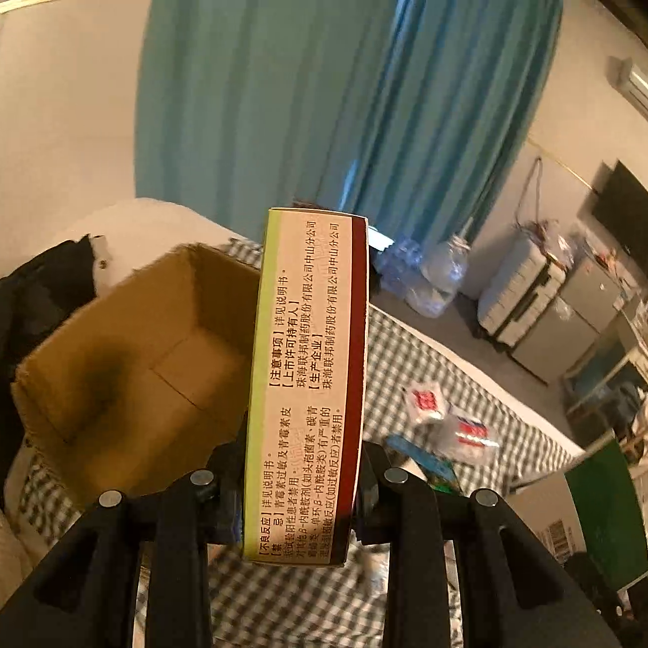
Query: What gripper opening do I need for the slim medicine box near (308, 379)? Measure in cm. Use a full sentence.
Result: The span of the slim medicine box near (308, 379) from edge to edge is 3.1 centimetres.
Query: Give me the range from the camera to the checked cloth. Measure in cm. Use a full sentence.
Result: The checked cloth appears at a camera distance of 43.6 centimetres.
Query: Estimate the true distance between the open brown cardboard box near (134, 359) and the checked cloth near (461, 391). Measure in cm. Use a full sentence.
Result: Measured in 3D, the distance from the open brown cardboard box near (134, 359) to the checked cloth is 47.5 centimetres.
